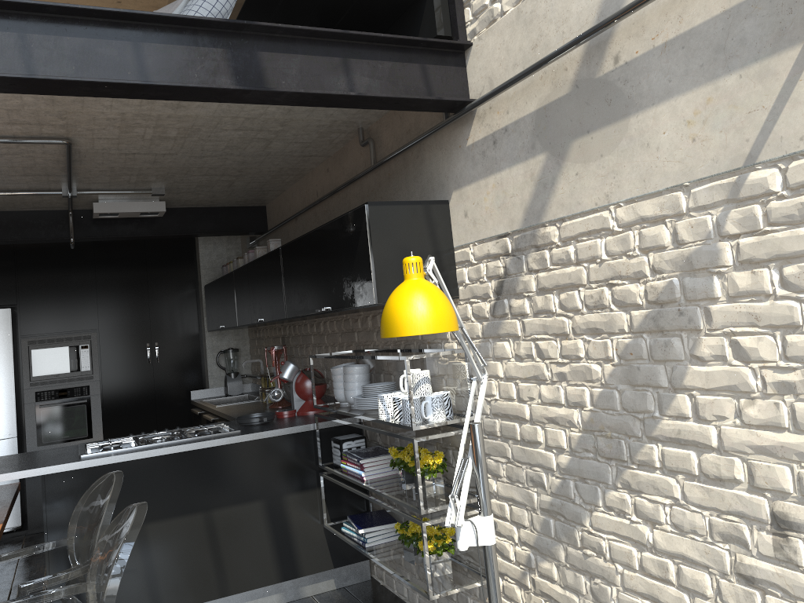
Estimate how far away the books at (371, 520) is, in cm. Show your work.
Endpoints: (350, 525), (395, 519)
Physical size: about 23.1 cm
Size in pixels = sqrt((395 - 350)^2 + (525 - 519)^2) = 45 px
Focal length: about 690 px
Depth = focal length * physical size / size in pixels = 690 * 23.1 / 45 = 354.2 cm
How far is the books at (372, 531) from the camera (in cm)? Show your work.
Endpoints: (341, 529), (396, 531)
Physical size: about 27.7 cm
Size in pixels = sqrt((396 - 341)^2 + (531 - 529)^2) = 55 px
Depth = focal length * physical size / size in pixels = 690 * 27.7 / 55 = 347.5 cm
